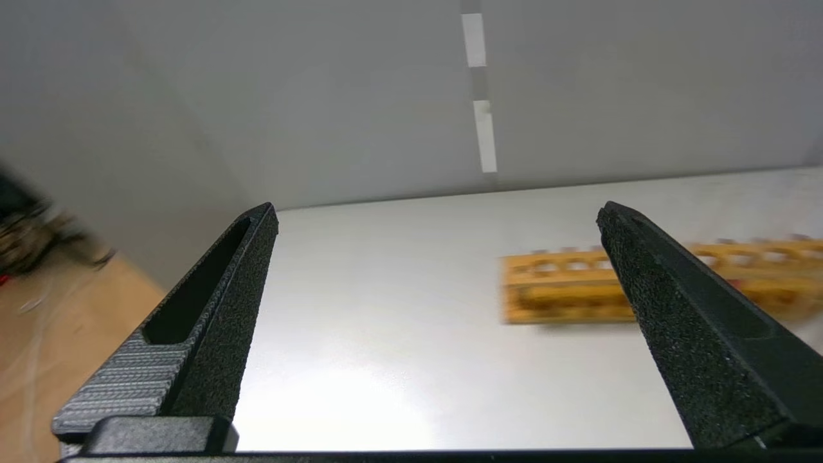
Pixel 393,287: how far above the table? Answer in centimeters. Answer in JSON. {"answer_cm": 0.0}
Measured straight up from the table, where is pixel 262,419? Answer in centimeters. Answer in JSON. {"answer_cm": 0.0}
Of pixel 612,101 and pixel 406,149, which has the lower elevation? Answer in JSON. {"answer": "pixel 406,149"}
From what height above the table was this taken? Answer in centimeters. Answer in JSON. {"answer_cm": 45.5}
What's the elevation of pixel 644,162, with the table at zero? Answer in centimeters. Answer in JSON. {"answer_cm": 3.7}
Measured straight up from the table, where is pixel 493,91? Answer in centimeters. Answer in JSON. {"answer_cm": 17.1}
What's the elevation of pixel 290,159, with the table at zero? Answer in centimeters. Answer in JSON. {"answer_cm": 10.9}
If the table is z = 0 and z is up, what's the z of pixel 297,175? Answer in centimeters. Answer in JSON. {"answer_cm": 7.6}
